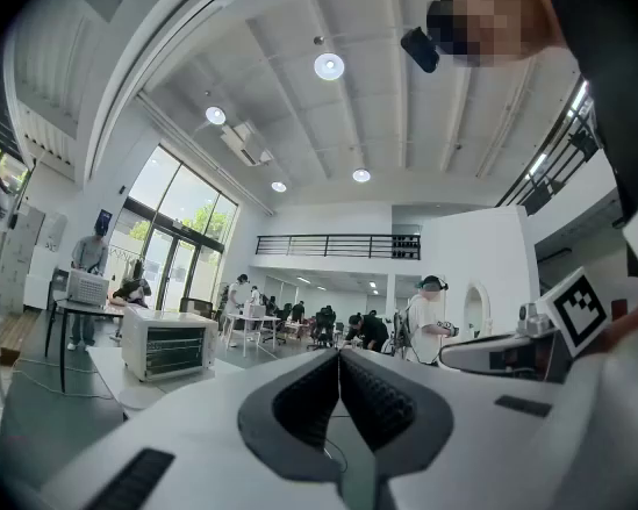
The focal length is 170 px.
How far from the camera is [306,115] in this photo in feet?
14.862

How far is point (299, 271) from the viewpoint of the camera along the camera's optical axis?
6697mm

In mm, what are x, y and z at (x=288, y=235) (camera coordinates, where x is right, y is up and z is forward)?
(-1201, 785, 6956)

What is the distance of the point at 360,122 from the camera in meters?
4.619

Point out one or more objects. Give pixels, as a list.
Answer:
- toaster oven [167,344]

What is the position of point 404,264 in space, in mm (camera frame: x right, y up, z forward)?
(2782, -289, 5292)

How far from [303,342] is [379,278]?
11.159 ft

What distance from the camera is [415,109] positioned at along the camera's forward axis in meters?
3.769

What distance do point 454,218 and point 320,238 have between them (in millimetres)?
4616

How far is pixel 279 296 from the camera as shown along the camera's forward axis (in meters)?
7.957

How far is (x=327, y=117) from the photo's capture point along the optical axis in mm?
4550

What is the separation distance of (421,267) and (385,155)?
4129mm

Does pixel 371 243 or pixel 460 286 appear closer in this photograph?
pixel 460 286

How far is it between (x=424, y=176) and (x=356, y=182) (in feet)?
8.835

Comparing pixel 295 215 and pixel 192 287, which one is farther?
pixel 295 215

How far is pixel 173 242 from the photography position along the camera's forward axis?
4.515 metres

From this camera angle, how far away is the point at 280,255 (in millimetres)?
6845
